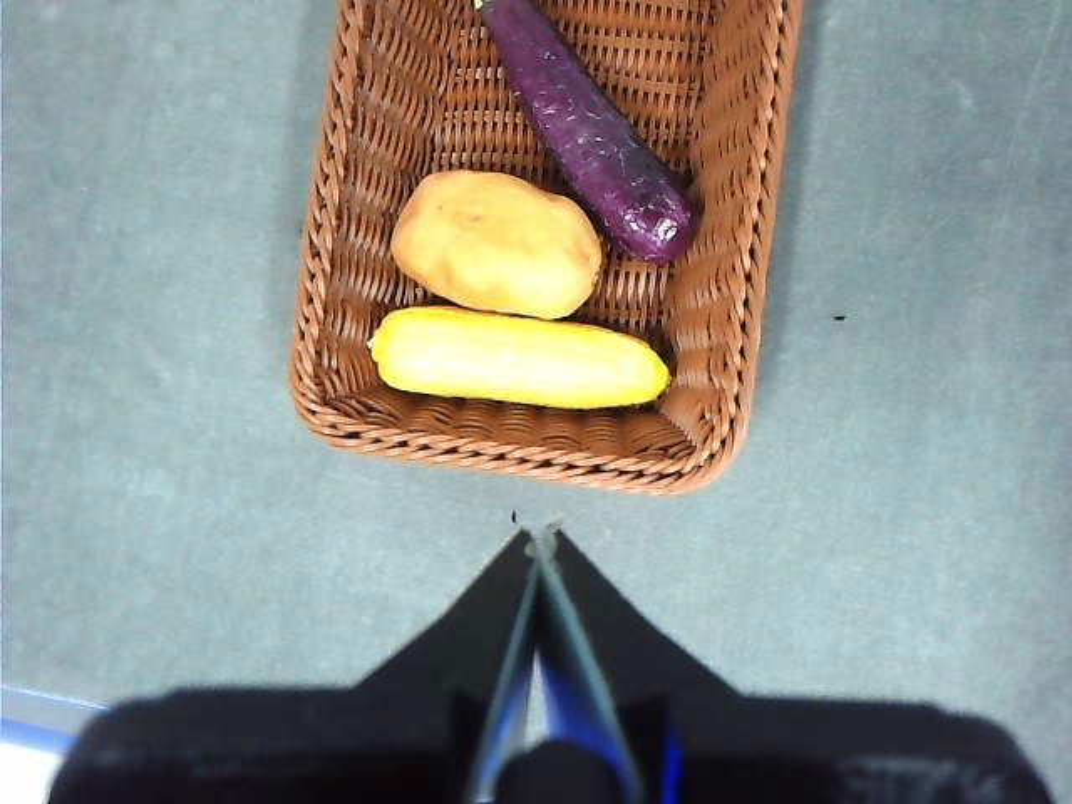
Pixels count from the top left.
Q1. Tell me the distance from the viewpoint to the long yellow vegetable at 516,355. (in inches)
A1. roughly 12.8 inches

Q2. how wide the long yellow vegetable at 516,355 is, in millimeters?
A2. roughly 37 millimeters

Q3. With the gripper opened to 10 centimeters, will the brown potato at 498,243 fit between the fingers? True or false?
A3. true

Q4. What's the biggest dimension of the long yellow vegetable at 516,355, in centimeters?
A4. roughly 13.3 centimeters

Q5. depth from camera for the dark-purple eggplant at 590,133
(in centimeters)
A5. roughly 32.9 centimeters

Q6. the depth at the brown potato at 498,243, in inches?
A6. roughly 12.2 inches

